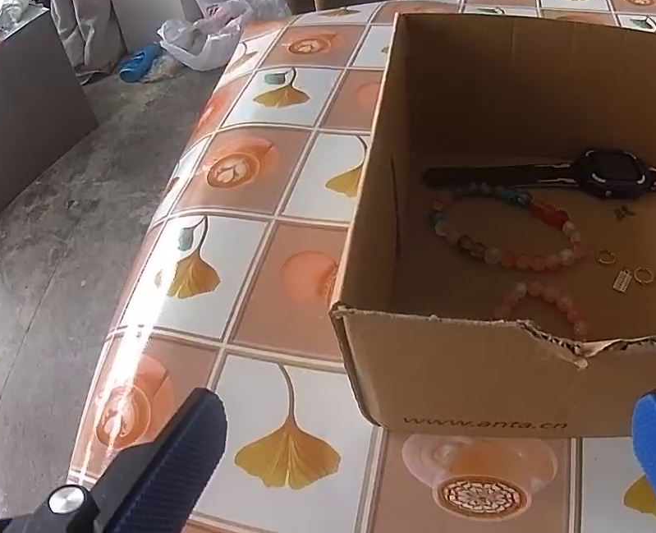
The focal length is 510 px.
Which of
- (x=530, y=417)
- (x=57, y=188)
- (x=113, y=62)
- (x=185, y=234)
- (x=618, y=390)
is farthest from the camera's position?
(x=113, y=62)

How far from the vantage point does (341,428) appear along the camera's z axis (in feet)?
0.82

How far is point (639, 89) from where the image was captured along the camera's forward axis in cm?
27.9

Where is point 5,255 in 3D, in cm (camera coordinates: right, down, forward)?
(-85.0, -2.3, 112.5)

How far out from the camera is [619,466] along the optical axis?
0.21m

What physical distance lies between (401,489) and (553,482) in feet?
0.24

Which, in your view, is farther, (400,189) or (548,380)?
(400,189)

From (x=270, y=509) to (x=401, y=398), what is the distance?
0.09 meters

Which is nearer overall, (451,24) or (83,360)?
(451,24)

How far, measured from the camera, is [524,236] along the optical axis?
30.0cm

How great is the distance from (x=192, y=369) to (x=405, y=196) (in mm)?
172

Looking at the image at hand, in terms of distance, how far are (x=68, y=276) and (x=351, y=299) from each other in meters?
1.08

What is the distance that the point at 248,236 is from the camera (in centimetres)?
34.0

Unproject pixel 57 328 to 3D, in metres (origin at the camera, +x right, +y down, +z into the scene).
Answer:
(-0.589, 0.132, 0.977)

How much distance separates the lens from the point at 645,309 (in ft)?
0.83

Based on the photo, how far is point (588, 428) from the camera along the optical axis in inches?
8.14

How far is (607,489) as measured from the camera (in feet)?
0.66

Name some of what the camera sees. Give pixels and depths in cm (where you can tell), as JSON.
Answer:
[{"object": "table", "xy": [292, 445], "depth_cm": 24.8}, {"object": "large bead bracelet", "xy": [506, 232]}, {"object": "smaller pink bead bracelet", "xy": [550, 296]}, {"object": "black watch", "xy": [612, 176], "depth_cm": 30.2}, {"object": "open cardboard box", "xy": [588, 388], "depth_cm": 16.9}]
